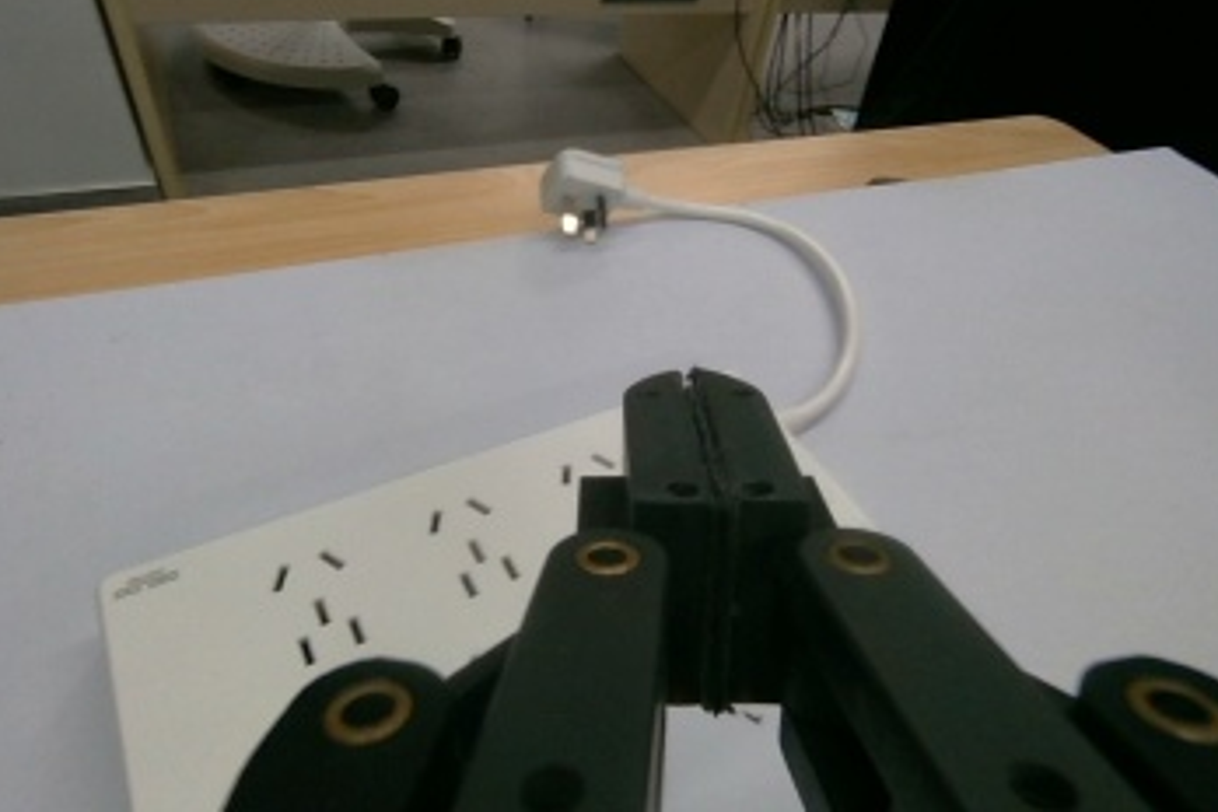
Does the plug measure wider than 20 millimetres across?
Answer: Yes.
what is distance between the power strip located at <390, 575> and the plug located at <586, 173>
Answer: Best guess: 222 millimetres.
